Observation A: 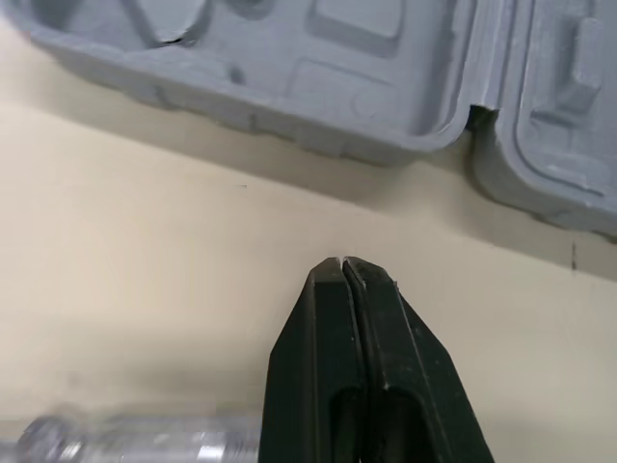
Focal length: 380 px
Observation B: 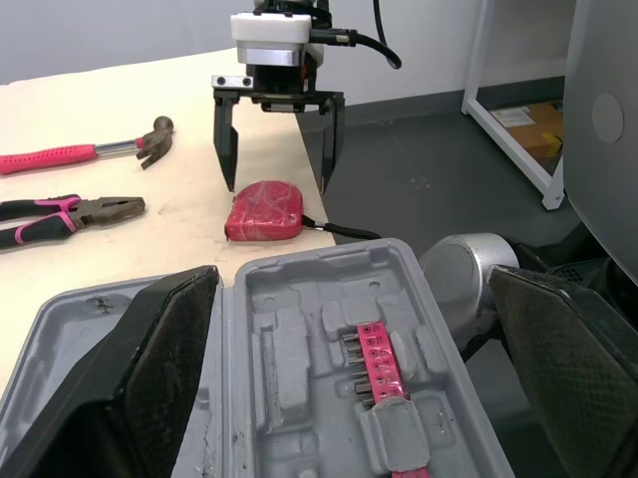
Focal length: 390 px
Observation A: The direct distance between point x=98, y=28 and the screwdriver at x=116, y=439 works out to 10.5cm.
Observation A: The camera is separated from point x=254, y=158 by 10.8cm.
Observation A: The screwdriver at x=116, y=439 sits 8.4cm from the camera.
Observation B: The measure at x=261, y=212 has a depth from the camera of 30.9cm.
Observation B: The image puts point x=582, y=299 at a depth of 7.2cm.
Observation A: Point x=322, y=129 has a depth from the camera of 9.4cm.
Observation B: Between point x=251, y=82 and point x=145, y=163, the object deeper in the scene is point x=145, y=163.
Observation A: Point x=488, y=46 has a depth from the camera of 10.5cm.
